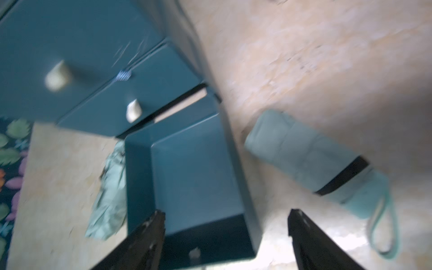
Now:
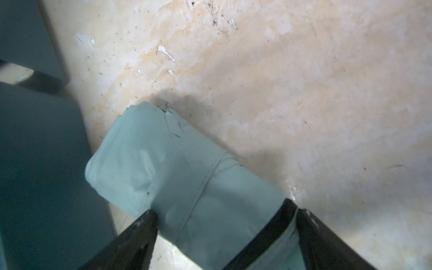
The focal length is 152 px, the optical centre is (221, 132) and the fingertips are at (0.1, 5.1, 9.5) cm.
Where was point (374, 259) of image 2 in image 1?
out of view
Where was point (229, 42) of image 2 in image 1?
[312, 76]
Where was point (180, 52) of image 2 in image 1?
[282, 84]
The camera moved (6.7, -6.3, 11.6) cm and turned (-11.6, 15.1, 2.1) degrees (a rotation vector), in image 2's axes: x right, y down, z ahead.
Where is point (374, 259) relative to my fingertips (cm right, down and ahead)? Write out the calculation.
Match in image 1: out of view, so can't triangulate
Depth by eye ≈ 11.0 cm
Right of the camera ≈ 11.1 cm
Down from the camera ≈ 8.7 cm
Offset = (right, down, depth) - fingertips = (11.1, 8.7, 11.0) - (0.1, 5.1, 9.5) = (11.0, 3.6, 1.5) cm
Would closing now pinch that exact spot? no
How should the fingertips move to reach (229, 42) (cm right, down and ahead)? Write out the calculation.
Match in image 1: (312, 76)
Lens distortion: small
Corrected for the turn = (312, 76) rotated by (11.6, -15.1, -2.1) degrees = (267, 44)
Shift in x = 267 - 229 = 38 px
Pixels from centre = 267 - 221 = 46 px
Depth = (focal length × move right - pixels from centre × move ahead) / shift = (152 × 6.7 - 46 × 11.6) / 38 = (1018.4 - 533.6) / 38 = 484.8 / 38 = 12.8 cm
Right of the camera ≈ 0.6 cm
Down from the camera ≈ -7.1 cm
Offset = (right, down, depth) - fingertips = (0.6, -7.1, 12.8) - (0.1, 5.1, 9.5) = (0.5, -12.2, 3.3) cm
Would closing now pinch that exact spot? no
